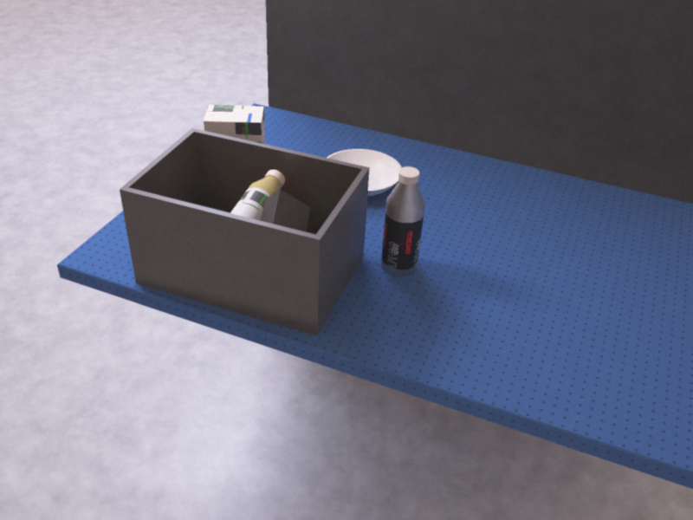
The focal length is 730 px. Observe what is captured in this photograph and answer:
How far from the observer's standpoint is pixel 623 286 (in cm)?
115.8

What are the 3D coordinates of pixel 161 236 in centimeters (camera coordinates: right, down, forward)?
(-26.3, -3.4, 103.5)

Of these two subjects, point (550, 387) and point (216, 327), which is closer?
point (550, 387)

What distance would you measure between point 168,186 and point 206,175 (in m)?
0.092

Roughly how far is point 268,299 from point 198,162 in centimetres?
29.4

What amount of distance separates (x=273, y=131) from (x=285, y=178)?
0.410 m

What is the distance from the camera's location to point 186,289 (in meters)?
1.080

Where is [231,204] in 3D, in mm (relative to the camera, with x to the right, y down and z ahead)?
(-191, -92, 1213)

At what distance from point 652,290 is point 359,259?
0.468 metres

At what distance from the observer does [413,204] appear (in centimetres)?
107.8

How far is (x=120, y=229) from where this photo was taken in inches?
48.22

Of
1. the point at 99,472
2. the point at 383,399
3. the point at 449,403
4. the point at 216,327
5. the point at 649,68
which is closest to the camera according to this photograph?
the point at 449,403

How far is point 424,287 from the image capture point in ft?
3.727

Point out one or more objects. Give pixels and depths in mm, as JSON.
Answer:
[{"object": "bottle", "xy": [403, 225], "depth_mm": 1093}]

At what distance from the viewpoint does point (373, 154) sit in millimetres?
1401

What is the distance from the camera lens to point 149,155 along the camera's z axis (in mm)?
2840

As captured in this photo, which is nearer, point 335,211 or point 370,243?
point 335,211

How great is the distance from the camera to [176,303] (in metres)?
1.084
